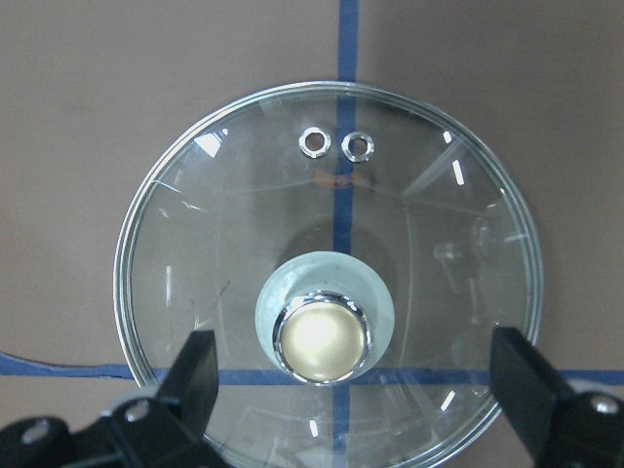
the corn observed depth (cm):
not in this picture
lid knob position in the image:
x=323, y=334
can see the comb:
no
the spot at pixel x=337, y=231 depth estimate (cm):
27.4
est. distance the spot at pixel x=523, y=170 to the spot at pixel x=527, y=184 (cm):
0.9
